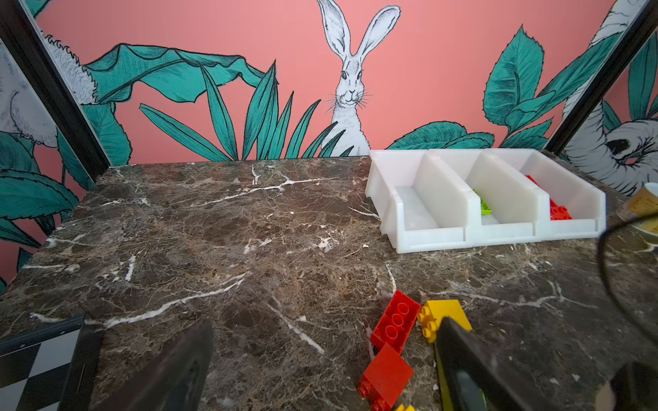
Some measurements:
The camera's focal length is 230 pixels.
The arm's lateral step to align the jaws with the red studded plastic brick @ (396, 323) is three inches to the right.
The remaining forward travel before the fingers are even with the red studded plastic brick @ (396, 323) is four inches.
